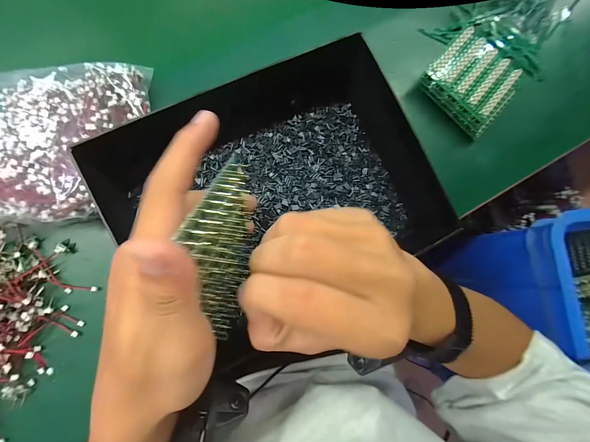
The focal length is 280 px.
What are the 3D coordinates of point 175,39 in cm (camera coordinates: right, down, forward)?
(-25.1, -38.3, 58.4)

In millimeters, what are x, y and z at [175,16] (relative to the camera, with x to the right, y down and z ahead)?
(-240, -410, 558)

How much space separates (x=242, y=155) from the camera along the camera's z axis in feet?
0.817

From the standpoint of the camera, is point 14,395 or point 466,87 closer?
point 14,395

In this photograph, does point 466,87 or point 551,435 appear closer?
point 551,435

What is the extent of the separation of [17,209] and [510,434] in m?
0.434

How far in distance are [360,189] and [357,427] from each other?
0.255 metres

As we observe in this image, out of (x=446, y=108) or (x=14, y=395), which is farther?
(x=446, y=108)

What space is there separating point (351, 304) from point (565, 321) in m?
0.433

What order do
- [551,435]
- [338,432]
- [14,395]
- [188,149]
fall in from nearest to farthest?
[188,149] → [551,435] → [14,395] → [338,432]

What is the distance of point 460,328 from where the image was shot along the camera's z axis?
0.198m

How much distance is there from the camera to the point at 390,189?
275 mm

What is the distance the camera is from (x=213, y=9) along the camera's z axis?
0.575m

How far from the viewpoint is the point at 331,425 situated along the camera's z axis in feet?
1.024

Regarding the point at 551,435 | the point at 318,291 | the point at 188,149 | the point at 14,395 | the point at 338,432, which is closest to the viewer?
the point at 318,291

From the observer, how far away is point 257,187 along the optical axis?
24.0 centimetres

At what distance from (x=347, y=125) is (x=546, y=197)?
0.728 meters

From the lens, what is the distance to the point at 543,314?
392mm

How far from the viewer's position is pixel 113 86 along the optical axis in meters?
0.257

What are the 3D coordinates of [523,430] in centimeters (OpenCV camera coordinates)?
(17.2, 15.8, 20.9)

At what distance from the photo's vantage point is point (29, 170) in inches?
8.80

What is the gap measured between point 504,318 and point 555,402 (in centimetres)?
7.4

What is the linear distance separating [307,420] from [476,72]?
1.462 ft
